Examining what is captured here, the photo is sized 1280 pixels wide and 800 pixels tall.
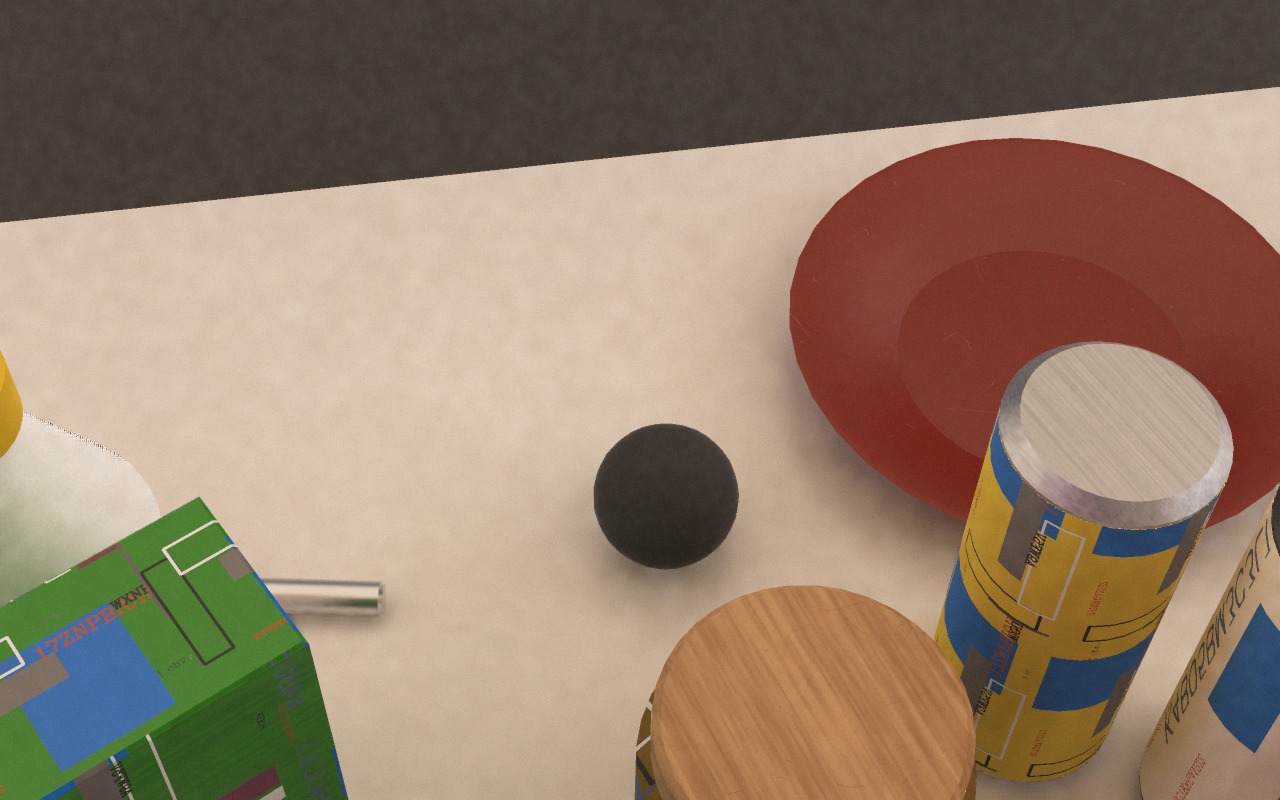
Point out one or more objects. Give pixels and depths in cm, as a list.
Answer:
- can (1077,547): 40.7 cm
- ball (666,496): 51.1 cm

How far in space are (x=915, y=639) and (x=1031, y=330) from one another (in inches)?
8.04

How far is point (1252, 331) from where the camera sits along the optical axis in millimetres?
586

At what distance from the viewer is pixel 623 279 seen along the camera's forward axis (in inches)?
24.14

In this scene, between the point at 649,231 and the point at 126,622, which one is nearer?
the point at 126,622

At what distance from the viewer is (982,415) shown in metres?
0.575

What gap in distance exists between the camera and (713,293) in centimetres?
61.0

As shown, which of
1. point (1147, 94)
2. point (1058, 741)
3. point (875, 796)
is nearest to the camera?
point (875, 796)

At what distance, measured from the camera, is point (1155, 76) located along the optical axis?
3.826 feet

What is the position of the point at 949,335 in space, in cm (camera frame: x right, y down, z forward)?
(10.2, -2.1, 59.5)

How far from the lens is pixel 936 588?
0.540 meters

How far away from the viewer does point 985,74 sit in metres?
1.139

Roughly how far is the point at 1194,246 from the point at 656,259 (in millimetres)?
181

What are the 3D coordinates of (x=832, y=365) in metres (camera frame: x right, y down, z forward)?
(0.061, -0.011, 0.570)

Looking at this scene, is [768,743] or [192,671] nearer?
[192,671]

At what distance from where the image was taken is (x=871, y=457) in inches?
21.35

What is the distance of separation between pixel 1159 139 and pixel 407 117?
1.789ft

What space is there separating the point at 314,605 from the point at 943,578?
0.186 metres
